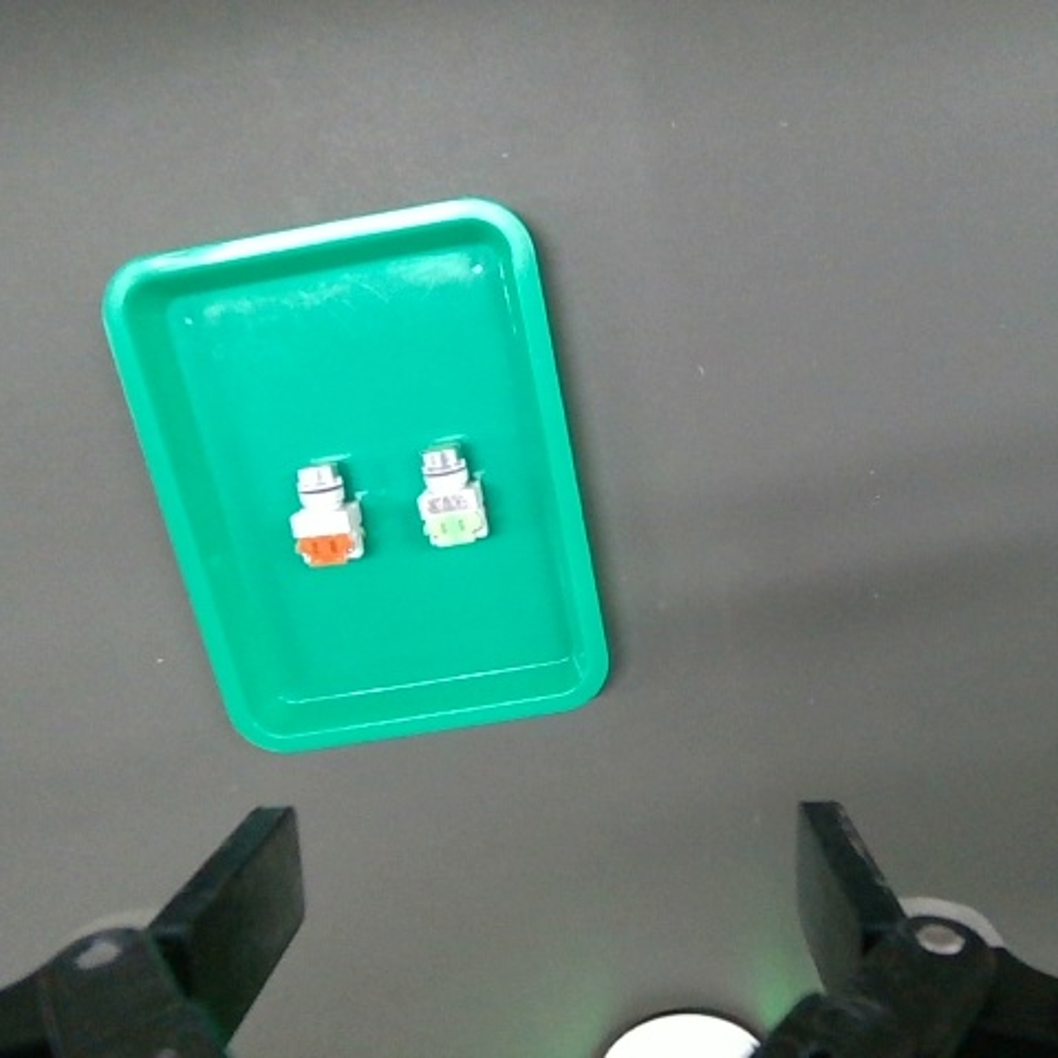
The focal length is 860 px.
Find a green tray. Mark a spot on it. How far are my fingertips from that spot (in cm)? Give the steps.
Where the fingertips would meet: pixel (552, 861), depth ≈ 16.4 cm
Green tray: pixel (371, 340), depth ≈ 54.1 cm
Forward = object depth - fingertip depth = 54.1 - 16.4 = 37.7 cm
Right of the fingertips ≈ -13.9 cm
Down from the fingertips ≈ -18.8 cm
Distance = √(forward² + right² + down²) = √(37.7² + (-13.9)² + (-18.8)²) = 44.4 cm
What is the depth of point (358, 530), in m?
0.560
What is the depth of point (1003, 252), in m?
0.527
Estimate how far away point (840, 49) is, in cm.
49.6
